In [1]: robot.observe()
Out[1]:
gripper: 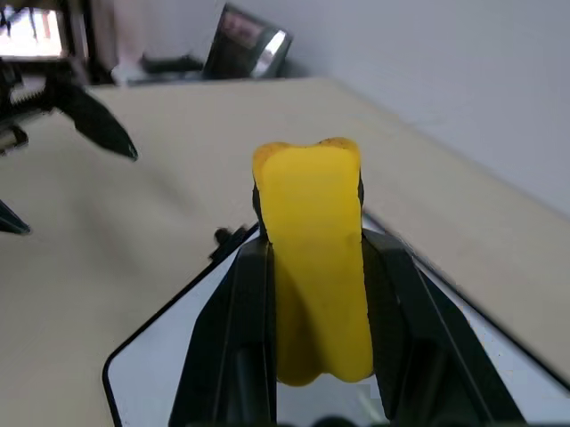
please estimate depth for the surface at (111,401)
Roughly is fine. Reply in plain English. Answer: Roughly 0.21 m from the viewpoint.
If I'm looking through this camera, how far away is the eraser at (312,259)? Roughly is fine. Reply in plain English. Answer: Looks like 0.09 m.
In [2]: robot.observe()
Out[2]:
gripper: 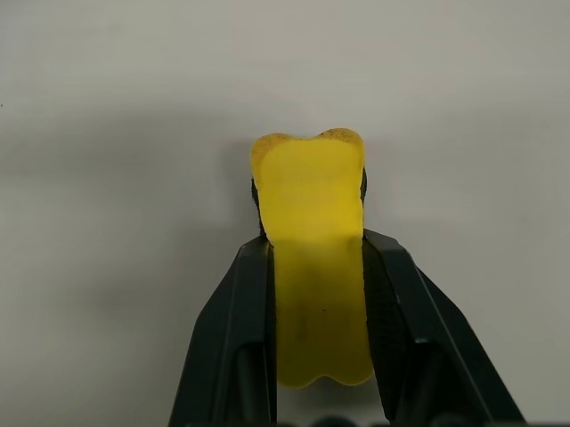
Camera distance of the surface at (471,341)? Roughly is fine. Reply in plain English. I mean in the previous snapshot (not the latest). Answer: Around 0.06 m.
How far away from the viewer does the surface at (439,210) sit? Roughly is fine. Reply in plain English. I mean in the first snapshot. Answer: 0.45 m from the camera.
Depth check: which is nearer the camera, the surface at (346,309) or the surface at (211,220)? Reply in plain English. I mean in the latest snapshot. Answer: It looks like the surface at (346,309) is nearer.
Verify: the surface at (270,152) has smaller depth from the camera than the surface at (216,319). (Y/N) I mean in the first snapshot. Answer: N
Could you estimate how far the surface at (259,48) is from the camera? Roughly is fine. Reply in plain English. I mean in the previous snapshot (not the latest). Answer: Around 0.85 m.
